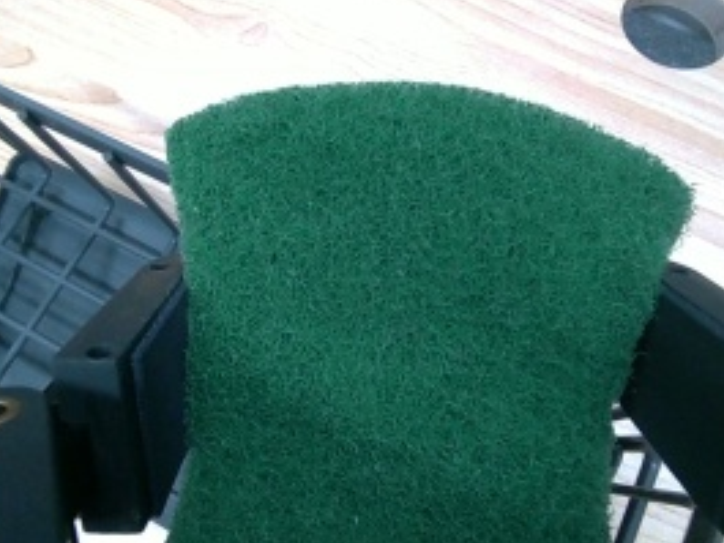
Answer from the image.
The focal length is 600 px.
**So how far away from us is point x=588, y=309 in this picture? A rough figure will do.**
8 cm

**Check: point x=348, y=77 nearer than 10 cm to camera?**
No

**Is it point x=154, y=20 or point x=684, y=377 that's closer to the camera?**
Point x=684, y=377

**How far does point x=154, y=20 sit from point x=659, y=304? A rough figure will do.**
27 cm

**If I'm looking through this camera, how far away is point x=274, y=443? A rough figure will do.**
8 cm

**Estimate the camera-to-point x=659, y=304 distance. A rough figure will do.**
8 cm

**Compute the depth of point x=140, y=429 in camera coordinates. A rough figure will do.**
7 cm

